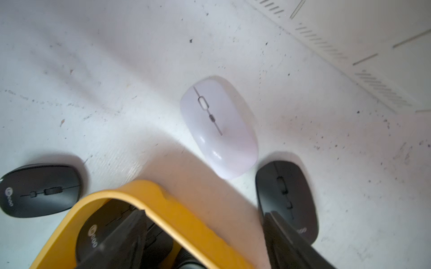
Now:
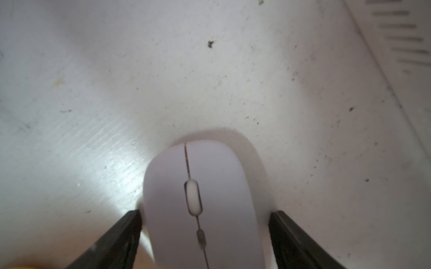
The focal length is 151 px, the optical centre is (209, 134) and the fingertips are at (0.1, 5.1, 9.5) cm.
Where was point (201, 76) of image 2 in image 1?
[191, 56]
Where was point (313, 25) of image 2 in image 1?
[234, 14]
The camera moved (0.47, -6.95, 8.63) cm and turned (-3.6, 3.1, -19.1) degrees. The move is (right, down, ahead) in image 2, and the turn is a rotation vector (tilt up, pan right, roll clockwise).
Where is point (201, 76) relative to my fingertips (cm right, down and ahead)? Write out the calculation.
Match in image 1: (191, 56)
Lens distortion: small, but non-square pixels can throw off triangulation
Depth by eye: about 8.7 cm
Right of the camera: about -0.5 cm
Down from the camera: about -3.1 cm
From the fingertips = (right, down, depth) - fingertips = (-0.5, -3.1, 8.7) - (0.1, 5.1, 9.5) = (-0.6, -8.2, -0.8) cm
Between the fingers? no
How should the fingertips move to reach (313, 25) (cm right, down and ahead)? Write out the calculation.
Match in image 1: (234, 14)
Lens distortion: small, but non-square pixels can throw off triangulation
Depth by eye: about 8.4 cm
Right of the camera: about 5.8 cm
Down from the camera: about -5.6 cm
From the fingertips = (right, down, depth) - fingertips = (5.8, -5.6, 8.4) - (0.1, 5.1, 9.5) = (5.7, -10.7, -1.1) cm
Between the fingers? no
